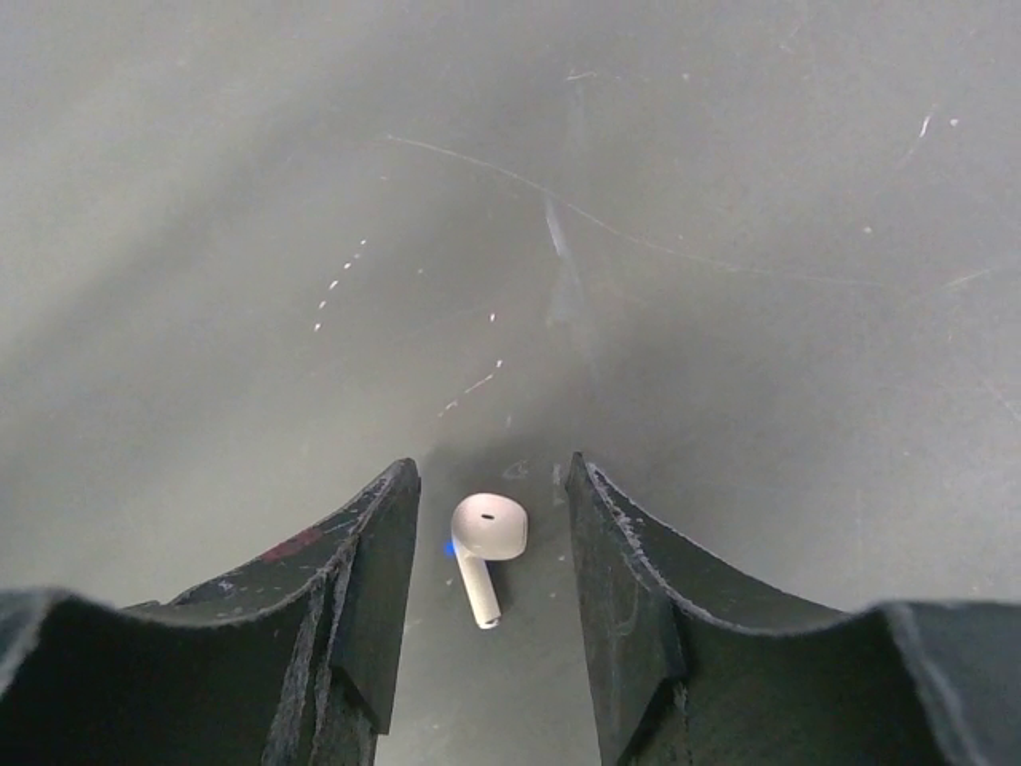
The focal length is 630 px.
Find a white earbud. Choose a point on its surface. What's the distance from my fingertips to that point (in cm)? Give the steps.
Where the fingertips would meet: at (494, 473), depth ~ 14.9 cm
White earbud: at (490, 522), depth ~ 14.2 cm
Forward = object depth - fingertip depth = 14.2 - 14.9 = -0.7 cm
Right of the fingertips ~ -0.1 cm
Down from the fingertips ~ 1.0 cm
Total distance = sqrt(forward**2 + right**2 + down**2) = sqrt((-0.7)**2 + (-0.1)**2 + 1.0**2) = 1.2 cm
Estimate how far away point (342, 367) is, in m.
0.164
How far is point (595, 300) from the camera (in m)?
0.154
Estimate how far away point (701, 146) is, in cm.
15.3
